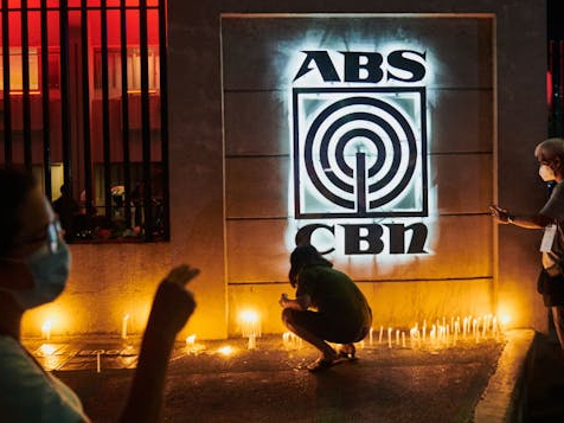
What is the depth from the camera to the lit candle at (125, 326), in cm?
807.8
